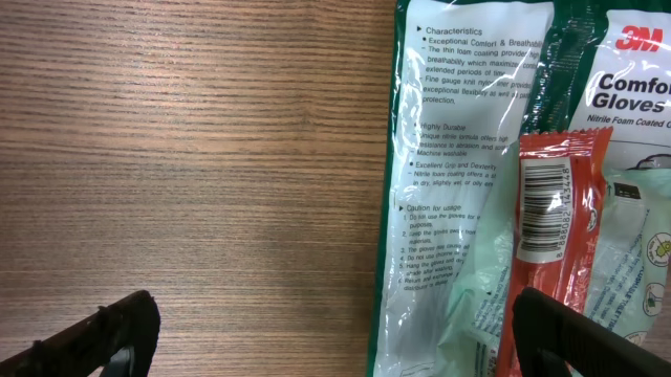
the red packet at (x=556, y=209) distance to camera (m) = 0.101
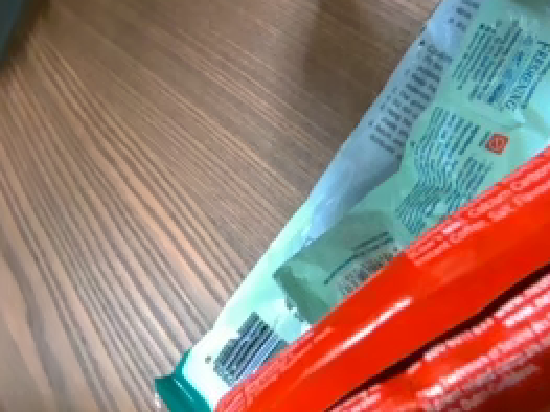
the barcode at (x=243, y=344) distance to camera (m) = 0.265
